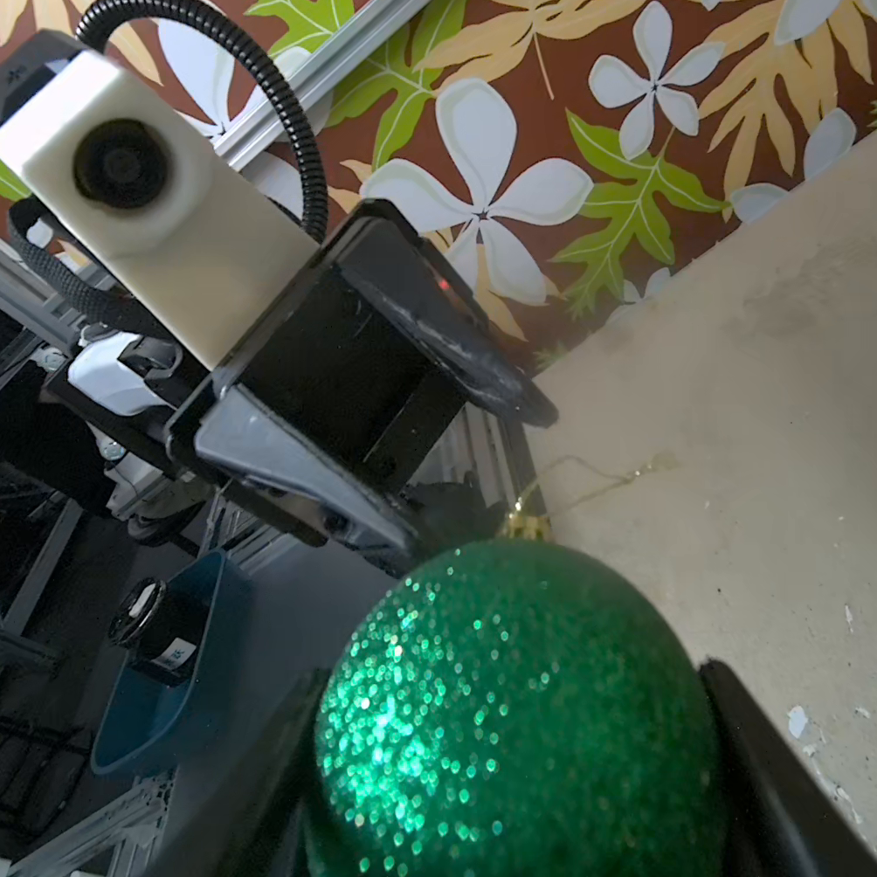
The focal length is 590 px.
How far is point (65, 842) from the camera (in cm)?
73.2
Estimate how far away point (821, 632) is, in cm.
40.2
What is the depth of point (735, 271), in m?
0.665
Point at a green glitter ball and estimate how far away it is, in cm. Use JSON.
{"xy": [517, 738], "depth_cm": 6.5}
